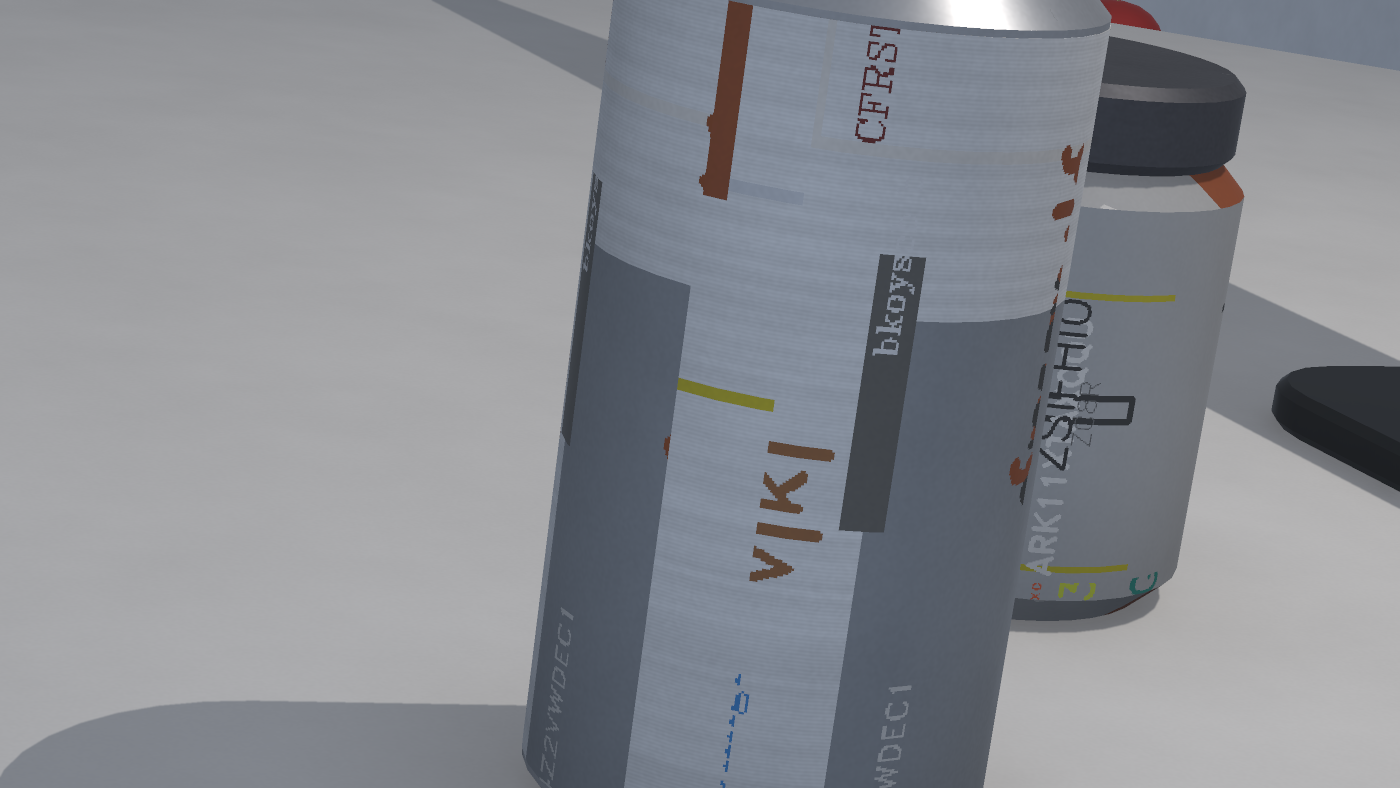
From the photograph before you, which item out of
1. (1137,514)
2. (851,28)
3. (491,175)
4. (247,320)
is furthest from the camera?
(491,175)

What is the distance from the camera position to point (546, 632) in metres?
0.41

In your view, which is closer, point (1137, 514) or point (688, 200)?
point (688, 200)

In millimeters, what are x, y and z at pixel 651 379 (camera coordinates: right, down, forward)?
(-6, -2, 388)

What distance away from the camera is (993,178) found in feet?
1.24

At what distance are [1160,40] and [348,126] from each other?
508 mm

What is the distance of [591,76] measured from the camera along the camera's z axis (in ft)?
3.28

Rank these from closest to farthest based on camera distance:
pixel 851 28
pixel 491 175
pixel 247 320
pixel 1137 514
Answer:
pixel 851 28 → pixel 1137 514 → pixel 247 320 → pixel 491 175

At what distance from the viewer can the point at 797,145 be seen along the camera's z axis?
37.2 cm

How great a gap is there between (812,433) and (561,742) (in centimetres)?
6.0

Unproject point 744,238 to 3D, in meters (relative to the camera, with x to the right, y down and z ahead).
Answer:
(0.006, -0.020, 0.377)

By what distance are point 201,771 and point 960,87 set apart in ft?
0.47

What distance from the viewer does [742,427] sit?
383 millimetres

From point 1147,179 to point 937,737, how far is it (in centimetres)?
13.6

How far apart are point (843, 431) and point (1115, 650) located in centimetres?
14.6

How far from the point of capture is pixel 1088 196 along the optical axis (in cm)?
49.6

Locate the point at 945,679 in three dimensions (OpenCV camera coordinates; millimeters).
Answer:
(33, 38, 399)

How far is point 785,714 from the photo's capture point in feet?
1.28

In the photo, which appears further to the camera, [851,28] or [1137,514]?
[1137,514]

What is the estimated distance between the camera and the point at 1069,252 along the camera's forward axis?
398 millimetres

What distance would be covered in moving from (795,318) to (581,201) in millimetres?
433

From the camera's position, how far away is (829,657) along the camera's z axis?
0.39 metres
